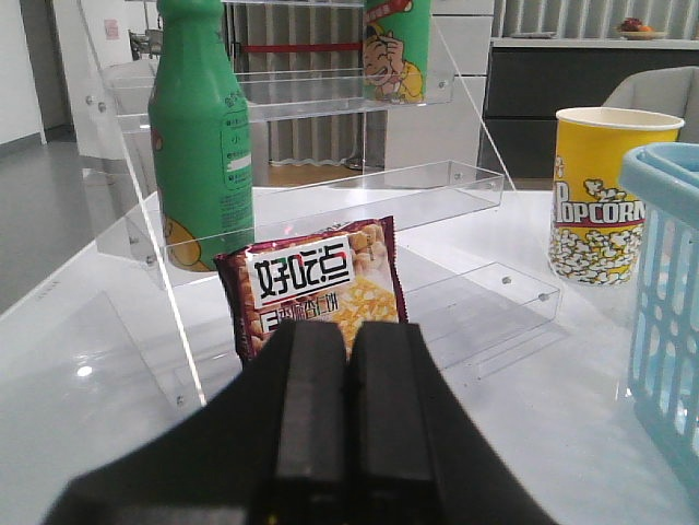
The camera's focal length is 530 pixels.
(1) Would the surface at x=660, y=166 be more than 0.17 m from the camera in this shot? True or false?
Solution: true
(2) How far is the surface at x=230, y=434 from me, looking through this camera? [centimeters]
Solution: approximately 7 cm
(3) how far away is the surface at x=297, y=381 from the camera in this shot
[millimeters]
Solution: approximately 91 mm
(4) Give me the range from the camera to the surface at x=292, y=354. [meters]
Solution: approximately 0.10 m
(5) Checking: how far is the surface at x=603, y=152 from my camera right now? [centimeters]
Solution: approximately 53 cm
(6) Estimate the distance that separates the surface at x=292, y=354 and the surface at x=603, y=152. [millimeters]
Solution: approximately 512 mm
